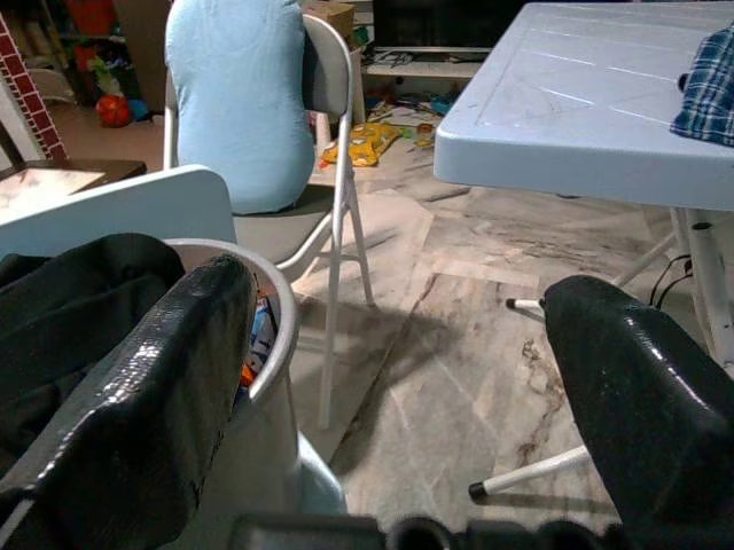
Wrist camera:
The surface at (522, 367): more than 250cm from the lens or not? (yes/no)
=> no
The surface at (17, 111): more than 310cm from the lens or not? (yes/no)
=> no
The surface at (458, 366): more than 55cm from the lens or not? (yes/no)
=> yes
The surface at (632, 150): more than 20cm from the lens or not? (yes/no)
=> yes
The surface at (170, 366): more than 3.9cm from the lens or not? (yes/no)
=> yes
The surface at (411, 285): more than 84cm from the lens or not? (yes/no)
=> yes
